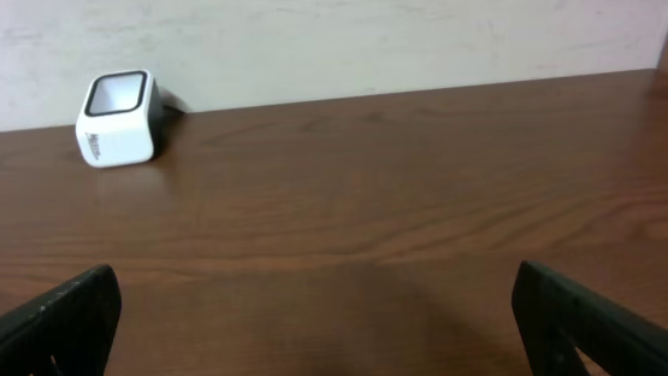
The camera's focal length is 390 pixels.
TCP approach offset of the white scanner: 14 inches
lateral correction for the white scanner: 9 inches left
